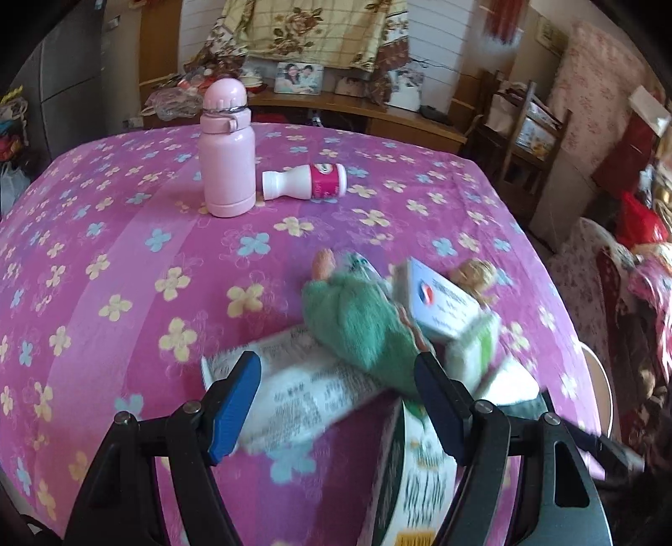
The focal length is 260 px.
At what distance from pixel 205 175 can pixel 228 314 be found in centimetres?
16.9

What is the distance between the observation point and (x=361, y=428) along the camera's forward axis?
0.172m

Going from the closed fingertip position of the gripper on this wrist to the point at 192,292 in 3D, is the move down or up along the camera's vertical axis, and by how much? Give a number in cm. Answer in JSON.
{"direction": "up", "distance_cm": 3.1}

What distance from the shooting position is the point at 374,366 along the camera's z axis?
0.519ft

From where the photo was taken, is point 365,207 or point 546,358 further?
point 365,207

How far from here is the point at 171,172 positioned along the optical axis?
36.1cm

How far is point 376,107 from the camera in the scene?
112.9 cm

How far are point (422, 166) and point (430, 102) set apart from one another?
1213 millimetres

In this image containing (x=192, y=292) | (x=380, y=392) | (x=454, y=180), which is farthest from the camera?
(x=454, y=180)

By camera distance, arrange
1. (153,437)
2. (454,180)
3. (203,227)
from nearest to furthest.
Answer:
(153,437) < (203,227) < (454,180)

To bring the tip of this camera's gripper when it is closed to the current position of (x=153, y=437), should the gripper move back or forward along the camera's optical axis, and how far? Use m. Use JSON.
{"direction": "back", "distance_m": 0.073}

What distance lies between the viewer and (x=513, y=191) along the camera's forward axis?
3.624 ft

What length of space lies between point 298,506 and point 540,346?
317 mm

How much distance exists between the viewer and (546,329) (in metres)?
0.263

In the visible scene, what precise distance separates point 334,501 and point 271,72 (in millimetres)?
1661

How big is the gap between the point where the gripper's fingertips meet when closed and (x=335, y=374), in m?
0.044

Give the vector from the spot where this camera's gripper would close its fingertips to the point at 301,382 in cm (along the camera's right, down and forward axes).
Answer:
(-2.2, 2.7, 2.9)

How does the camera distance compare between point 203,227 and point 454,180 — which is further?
point 454,180

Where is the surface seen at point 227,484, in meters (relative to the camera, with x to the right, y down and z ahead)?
(-0.075, 0.135, 0.129)

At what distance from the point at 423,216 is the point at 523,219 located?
4.424 ft

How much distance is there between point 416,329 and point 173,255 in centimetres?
25.6

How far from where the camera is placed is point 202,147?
8.85 inches

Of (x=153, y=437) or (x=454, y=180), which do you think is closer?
(x=153, y=437)

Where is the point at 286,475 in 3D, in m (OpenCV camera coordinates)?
(-0.034, 0.128, 0.142)

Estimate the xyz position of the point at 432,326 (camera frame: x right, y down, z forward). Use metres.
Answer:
(0.067, 0.026, 0.167)

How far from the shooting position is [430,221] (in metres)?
0.361

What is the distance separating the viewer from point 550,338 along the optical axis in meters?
0.254
